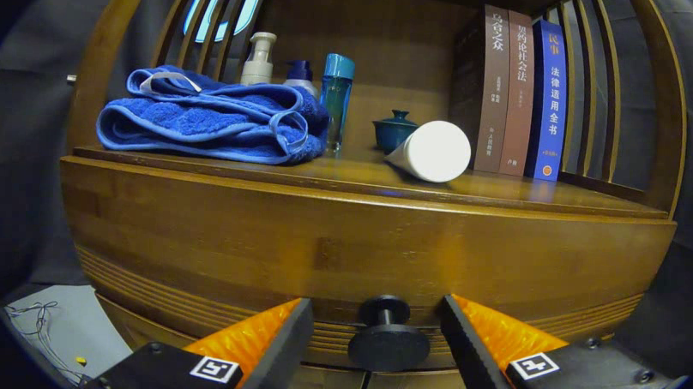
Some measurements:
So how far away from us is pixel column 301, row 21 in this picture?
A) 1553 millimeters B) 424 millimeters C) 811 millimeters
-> B) 424 millimeters
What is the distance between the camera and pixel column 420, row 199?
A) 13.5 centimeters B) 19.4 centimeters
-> A) 13.5 centimeters
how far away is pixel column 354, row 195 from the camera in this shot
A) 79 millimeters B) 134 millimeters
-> B) 134 millimeters
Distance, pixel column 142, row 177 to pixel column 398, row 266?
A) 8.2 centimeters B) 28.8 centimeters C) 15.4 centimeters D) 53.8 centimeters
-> C) 15.4 centimeters
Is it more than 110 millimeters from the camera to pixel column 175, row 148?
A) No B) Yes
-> B) Yes
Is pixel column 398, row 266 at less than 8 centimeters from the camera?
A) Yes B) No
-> B) No
